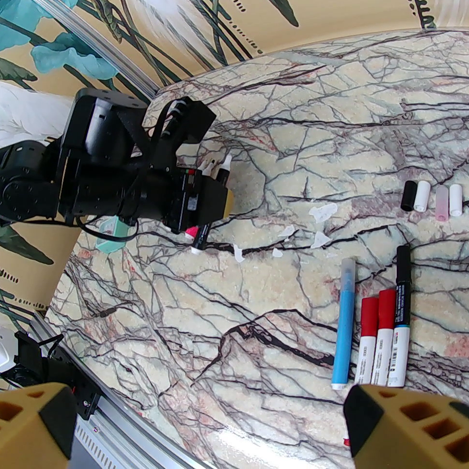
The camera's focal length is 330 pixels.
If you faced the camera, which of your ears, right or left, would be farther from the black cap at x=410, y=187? right
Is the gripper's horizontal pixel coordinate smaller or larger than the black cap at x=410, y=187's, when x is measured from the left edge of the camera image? smaller
